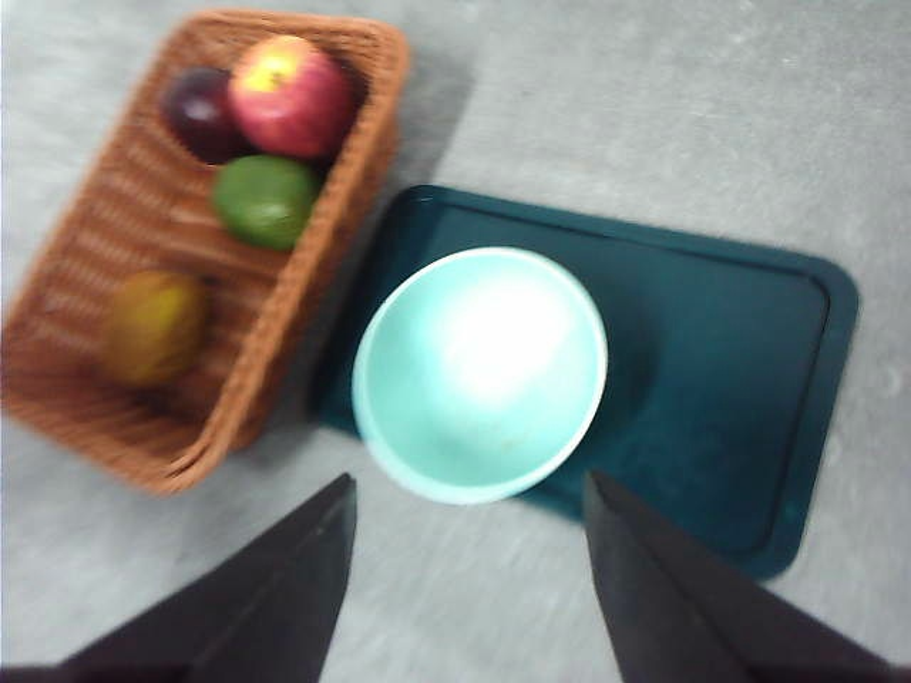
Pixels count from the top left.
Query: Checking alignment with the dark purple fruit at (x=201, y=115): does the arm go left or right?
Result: left
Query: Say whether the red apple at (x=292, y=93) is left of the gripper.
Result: yes
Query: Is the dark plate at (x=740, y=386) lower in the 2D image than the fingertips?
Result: no
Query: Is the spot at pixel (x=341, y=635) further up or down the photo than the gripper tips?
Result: down
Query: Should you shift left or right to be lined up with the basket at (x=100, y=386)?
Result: left
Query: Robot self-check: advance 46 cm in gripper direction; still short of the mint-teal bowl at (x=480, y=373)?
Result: no
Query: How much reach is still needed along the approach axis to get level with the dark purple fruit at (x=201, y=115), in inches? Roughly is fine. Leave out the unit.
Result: 12
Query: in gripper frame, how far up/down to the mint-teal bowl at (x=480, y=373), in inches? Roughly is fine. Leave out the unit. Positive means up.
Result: -3
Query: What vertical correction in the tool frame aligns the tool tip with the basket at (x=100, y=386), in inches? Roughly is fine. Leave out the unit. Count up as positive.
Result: -4
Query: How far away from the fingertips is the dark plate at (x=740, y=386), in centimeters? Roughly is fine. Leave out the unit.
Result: 23
